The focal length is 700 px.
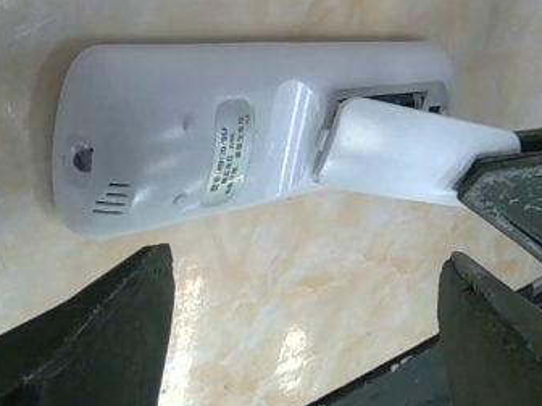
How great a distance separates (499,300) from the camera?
0.114 metres

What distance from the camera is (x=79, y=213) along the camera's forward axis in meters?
0.154

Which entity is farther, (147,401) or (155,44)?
(155,44)

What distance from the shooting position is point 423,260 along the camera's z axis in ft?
1.043

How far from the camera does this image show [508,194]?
0.657 feet

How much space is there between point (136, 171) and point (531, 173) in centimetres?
11.3

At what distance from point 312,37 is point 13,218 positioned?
9.8 cm

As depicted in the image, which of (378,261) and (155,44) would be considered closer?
(155,44)

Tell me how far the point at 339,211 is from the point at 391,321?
0.090 metres

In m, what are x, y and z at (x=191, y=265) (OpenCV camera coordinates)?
(-0.023, 0.018, 0.209)

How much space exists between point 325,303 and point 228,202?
0.106 meters

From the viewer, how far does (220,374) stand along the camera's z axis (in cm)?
24.4

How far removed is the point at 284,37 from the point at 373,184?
0.160 feet

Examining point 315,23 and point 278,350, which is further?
point 278,350

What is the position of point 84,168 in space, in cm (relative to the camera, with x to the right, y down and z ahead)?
(-3.9, -0.7, 15.0)

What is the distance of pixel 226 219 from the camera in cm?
21.2

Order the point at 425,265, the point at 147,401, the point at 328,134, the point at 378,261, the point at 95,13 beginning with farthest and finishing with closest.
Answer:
the point at 425,265
the point at 378,261
the point at 328,134
the point at 95,13
the point at 147,401

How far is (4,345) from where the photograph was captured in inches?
3.77

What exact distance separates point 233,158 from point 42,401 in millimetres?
98

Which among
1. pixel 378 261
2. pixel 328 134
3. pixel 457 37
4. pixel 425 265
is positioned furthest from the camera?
pixel 425 265

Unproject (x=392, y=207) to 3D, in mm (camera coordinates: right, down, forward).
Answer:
(49, 2, 278)

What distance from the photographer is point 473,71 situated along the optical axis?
0.279 metres

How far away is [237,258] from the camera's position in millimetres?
223
